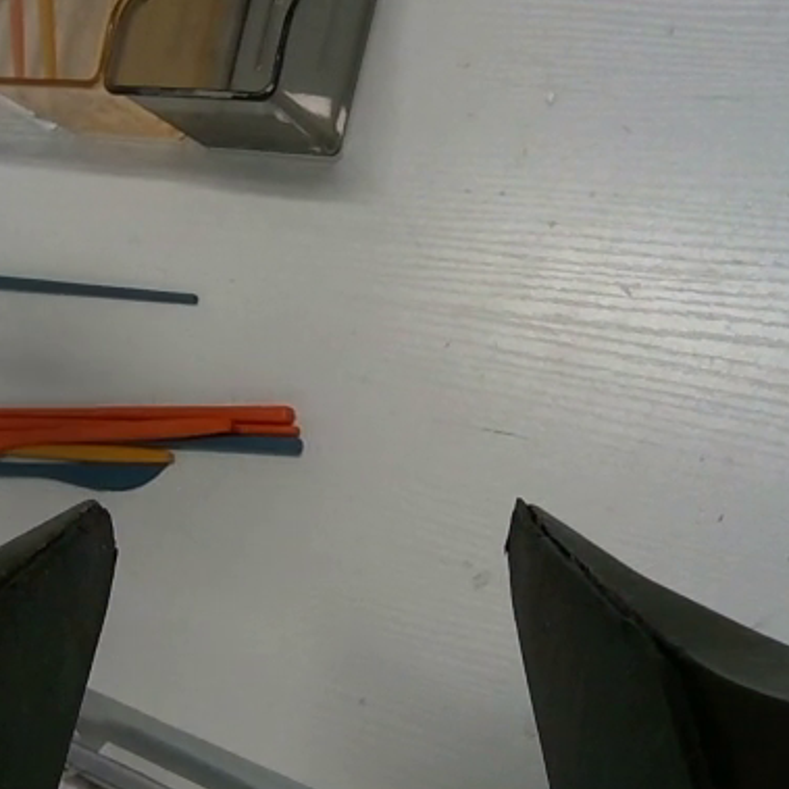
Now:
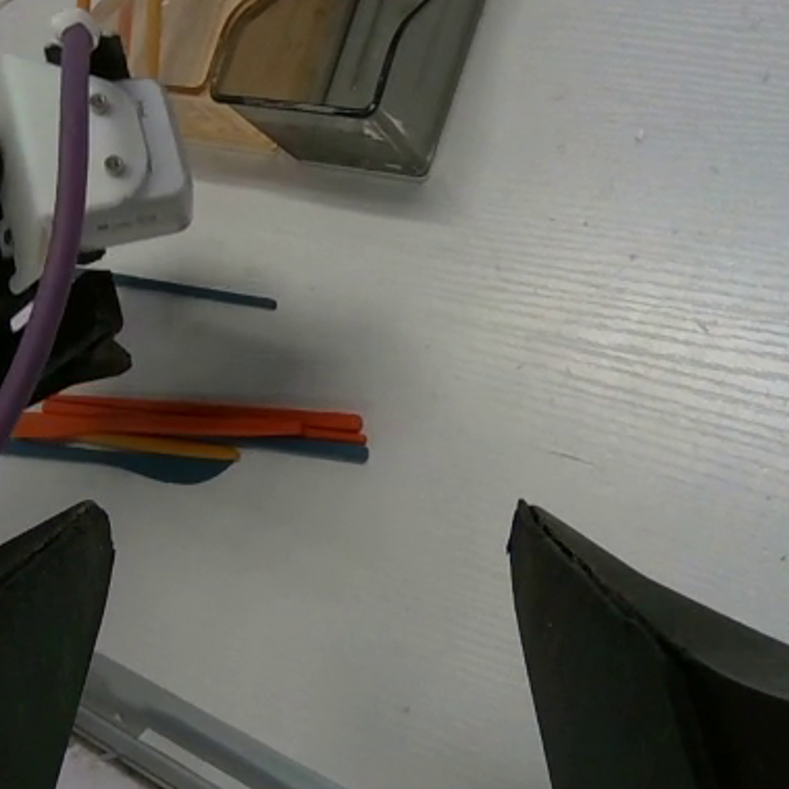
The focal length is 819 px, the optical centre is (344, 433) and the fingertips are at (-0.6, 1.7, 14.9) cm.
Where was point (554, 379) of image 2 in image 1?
[483, 355]
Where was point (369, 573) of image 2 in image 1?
[314, 567]
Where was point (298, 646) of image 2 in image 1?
[250, 647]
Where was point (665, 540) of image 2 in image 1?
[604, 509]
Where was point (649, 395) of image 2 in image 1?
[577, 364]
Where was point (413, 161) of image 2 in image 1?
[323, 141]
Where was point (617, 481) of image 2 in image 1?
[553, 454]
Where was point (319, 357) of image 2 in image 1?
[244, 350]
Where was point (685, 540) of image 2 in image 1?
[624, 508]
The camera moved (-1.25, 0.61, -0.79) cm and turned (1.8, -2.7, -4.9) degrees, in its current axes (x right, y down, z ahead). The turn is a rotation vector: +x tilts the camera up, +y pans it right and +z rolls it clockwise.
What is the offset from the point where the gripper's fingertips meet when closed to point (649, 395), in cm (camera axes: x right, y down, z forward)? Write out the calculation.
In image 1: (577, 364)
Lens distortion: small
Corrected for the turn = (577, 364) rotated by (-1.8, 2.7, 4.9) degrees = (623, 411)
Disparity in x = 623 − 649 = -26 px
Pixels from centre = 623 − 344 = 279 px
Depth = (focal length × move right − pixels from centre × move ahead) / disparity = (819 × (-1.25) − 279 × (-0.79)) / (-26) = (-1023.75 − (-220.41)) / (-26) = -803.34 / (-26) = 30.9 cm
Right of the camera = (x − centre x) × depth / focal length = (649 − 344) × 30.9 / 819 = 11.5 cm
Down from the camera = (y − centre y) × depth / focal length = (395 − 433) × 30.9 / 819 = -1.4 cm
Offset = (right, down, depth) − fingertips = (11.5, -1.4, 30.9) − (-0.6, 1.7, 14.9) = (12.1, -3.1, 16.0) cm
Between the fingers? no
